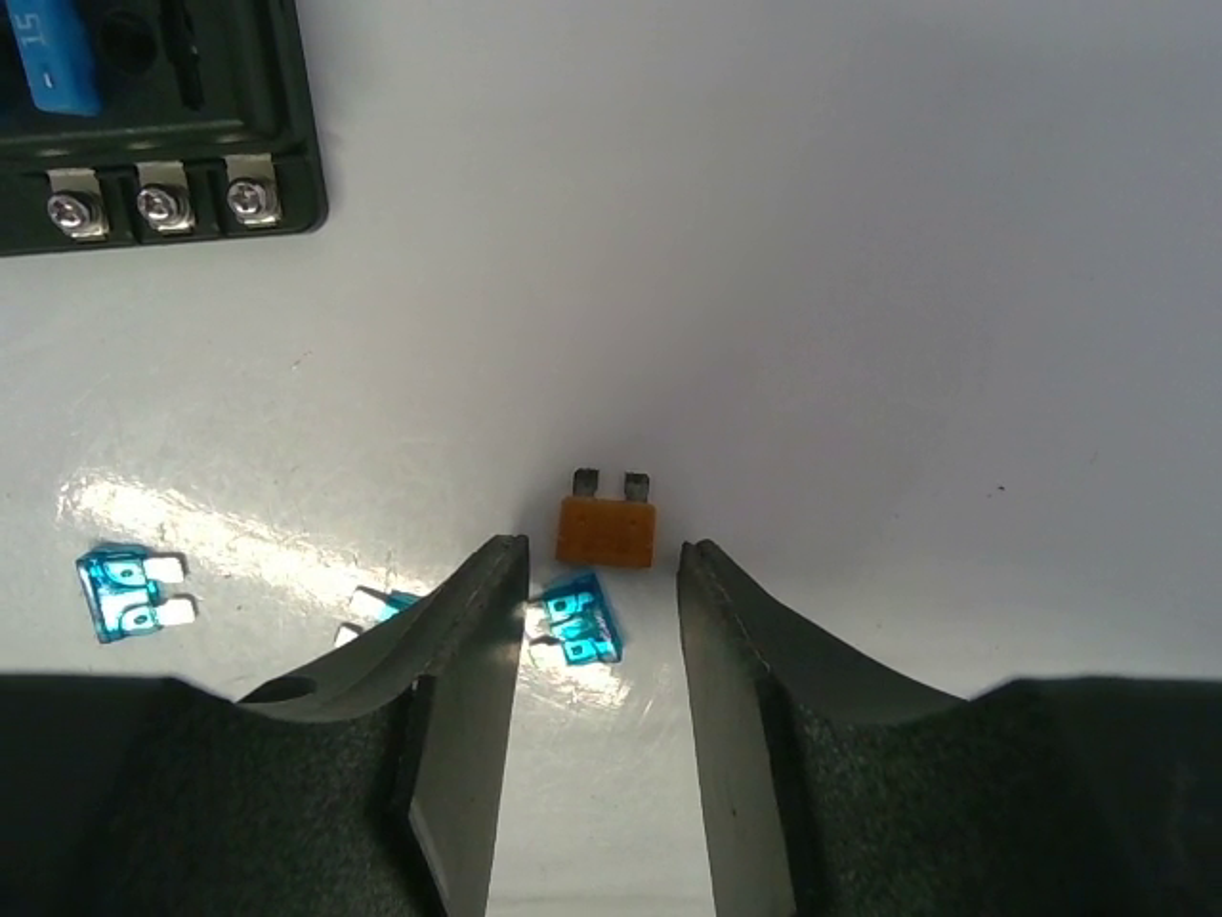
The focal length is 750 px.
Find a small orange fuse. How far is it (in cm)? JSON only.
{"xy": [604, 533], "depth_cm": 14.5}
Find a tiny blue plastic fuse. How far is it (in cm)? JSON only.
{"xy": [48, 29], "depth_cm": 9.8}
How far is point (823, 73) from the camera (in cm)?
12.5
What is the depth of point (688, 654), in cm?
13.5
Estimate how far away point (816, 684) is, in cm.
7.7
